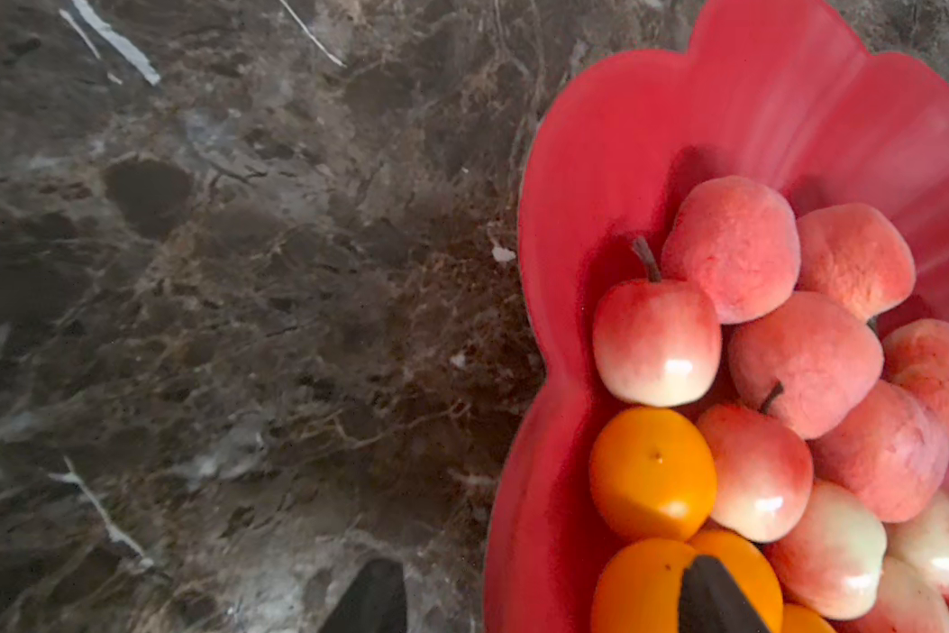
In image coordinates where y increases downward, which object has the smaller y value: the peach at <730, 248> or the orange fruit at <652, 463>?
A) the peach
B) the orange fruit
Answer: A) the peach
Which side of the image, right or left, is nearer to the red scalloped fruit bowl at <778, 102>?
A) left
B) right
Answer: B) right
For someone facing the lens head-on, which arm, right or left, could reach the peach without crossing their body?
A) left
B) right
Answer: A) left
